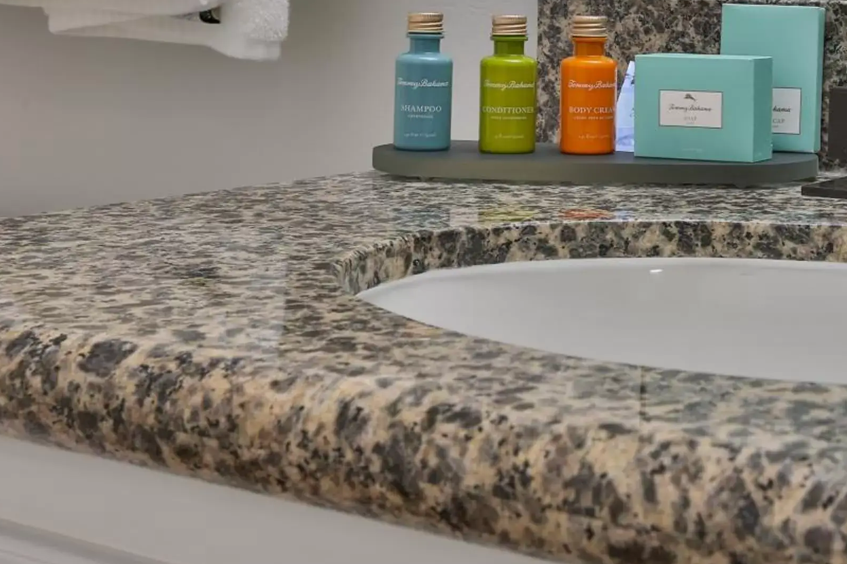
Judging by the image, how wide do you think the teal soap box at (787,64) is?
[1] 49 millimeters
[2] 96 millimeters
1
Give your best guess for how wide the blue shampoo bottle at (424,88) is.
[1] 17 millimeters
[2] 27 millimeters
2
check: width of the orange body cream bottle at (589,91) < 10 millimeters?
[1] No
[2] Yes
1
